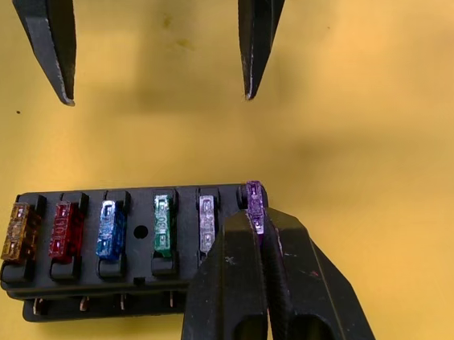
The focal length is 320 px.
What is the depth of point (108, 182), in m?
0.136
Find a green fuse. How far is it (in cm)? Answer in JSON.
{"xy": [162, 217], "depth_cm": 9.9}
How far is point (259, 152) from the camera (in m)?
0.145
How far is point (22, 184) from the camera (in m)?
0.135
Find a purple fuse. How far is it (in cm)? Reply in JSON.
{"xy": [254, 188], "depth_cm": 10.7}
